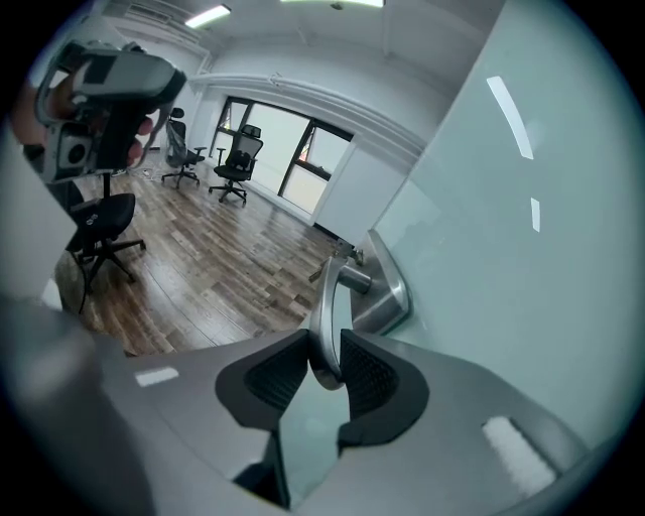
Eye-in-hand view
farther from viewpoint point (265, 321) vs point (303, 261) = Point (303, 261).
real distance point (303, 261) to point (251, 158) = 1.7 metres.
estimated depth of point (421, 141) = 1.4 metres.
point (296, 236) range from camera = 2.1 metres.
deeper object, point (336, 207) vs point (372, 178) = Point (336, 207).
